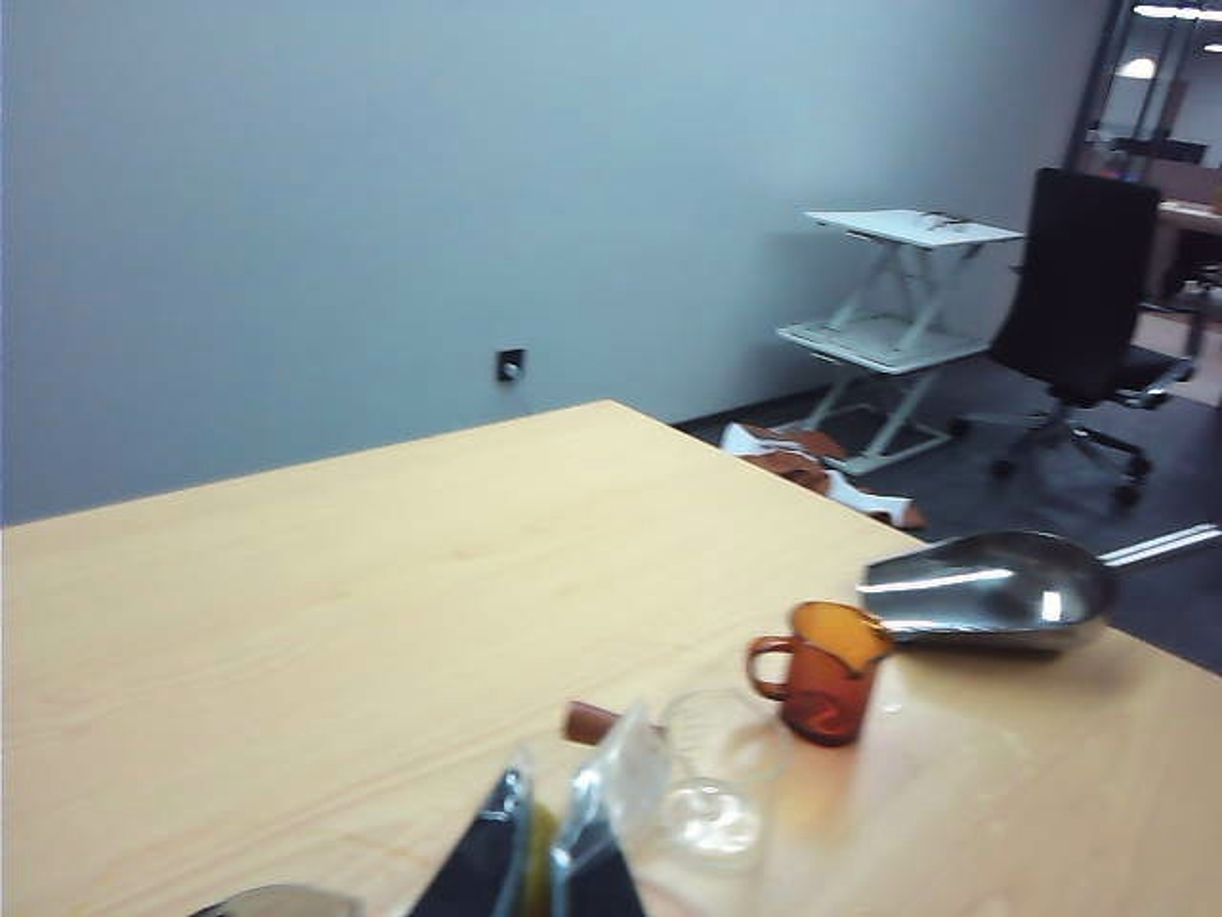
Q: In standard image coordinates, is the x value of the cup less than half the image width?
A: no
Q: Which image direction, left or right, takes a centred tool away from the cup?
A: left
